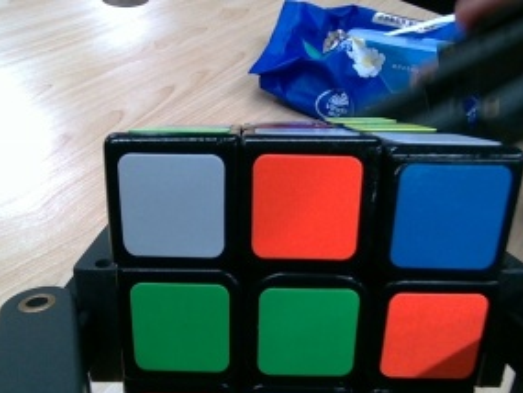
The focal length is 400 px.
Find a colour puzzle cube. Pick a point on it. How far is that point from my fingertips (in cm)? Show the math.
Where the fingertips would meet: pixel (273, 227), depth ≈ 11.2 cm
Colour puzzle cube: pixel (311, 234), depth ≈ 6.8 cm
Forward = object depth - fingertip depth = 6.8 - 11.2 = -4.4 cm
Right of the fingertips ≈ 0.2 cm
Down from the fingertips ≈ 0.0 cm
Distance = √(forward² + right² + down²) = √((-4.4)² + 0.2² + 0.0²) = 4.4 cm
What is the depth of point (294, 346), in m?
0.073
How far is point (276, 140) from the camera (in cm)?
6.5
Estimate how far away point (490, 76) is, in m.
0.176
